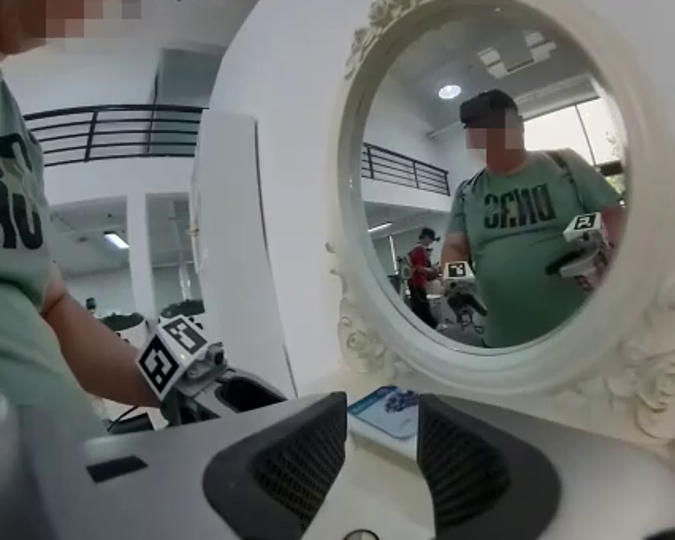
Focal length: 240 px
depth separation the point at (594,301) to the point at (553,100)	2.9 cm
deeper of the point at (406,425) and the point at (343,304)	The point at (343,304)
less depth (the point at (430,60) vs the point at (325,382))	The point at (430,60)
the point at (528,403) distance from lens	22.2 cm
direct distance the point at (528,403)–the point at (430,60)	57.2 cm
